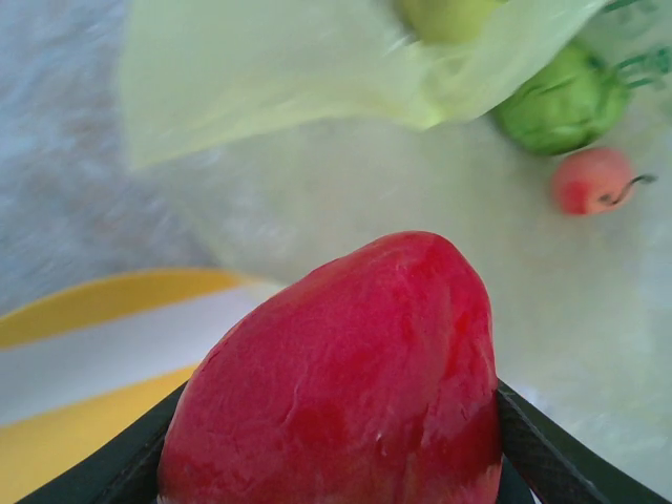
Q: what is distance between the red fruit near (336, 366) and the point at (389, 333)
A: 1.2 cm.
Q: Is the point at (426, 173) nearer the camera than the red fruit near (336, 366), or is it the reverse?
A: The red fruit near (336, 366).
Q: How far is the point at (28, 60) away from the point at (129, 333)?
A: 13.8 cm.
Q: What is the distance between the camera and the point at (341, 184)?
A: 22.9 cm.
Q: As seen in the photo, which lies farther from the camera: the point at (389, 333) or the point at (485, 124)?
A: The point at (485, 124).
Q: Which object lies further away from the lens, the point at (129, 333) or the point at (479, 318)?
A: The point at (129, 333).
